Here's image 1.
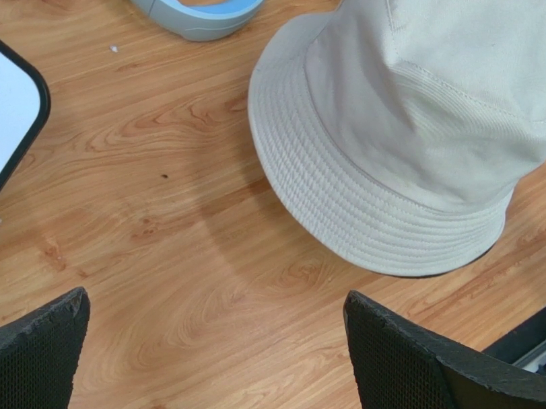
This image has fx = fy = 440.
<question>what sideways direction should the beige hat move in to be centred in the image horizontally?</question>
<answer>Left.</answer>
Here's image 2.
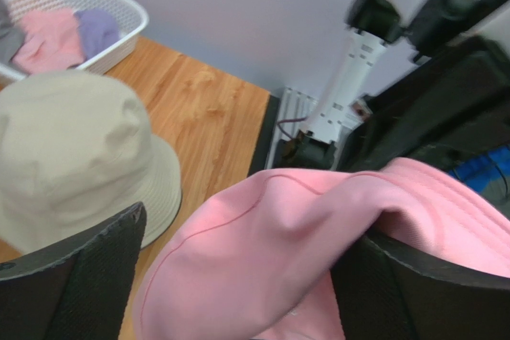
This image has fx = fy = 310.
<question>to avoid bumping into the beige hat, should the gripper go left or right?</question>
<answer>Right.</answer>
